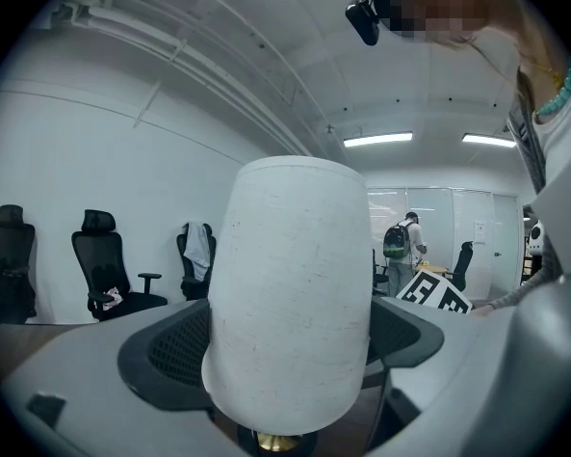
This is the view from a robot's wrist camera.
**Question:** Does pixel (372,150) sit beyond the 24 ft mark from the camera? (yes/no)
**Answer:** No.

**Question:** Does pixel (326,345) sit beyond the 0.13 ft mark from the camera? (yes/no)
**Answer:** Yes.

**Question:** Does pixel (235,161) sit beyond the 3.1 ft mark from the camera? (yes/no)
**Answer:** Yes.

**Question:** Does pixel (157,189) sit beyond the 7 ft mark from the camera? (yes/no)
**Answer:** No.

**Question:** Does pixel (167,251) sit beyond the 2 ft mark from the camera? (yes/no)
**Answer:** Yes.

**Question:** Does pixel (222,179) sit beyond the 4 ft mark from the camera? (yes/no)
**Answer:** Yes.

